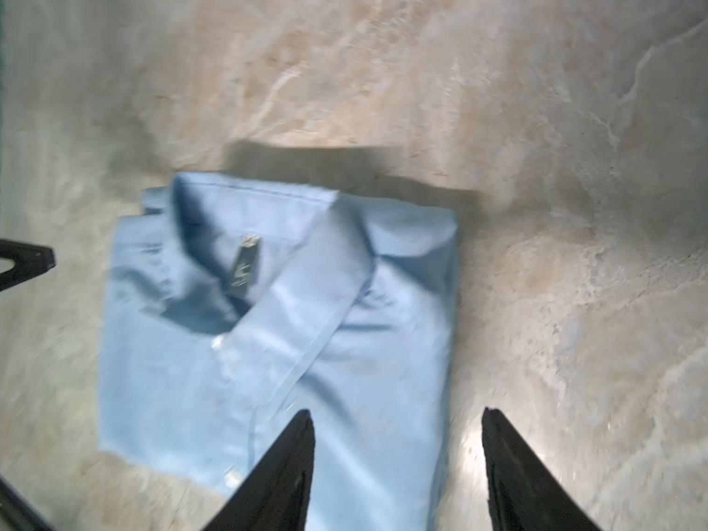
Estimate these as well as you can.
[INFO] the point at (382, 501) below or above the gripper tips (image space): below
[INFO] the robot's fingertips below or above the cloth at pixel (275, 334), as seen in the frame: below
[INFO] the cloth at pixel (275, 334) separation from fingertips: 4 in
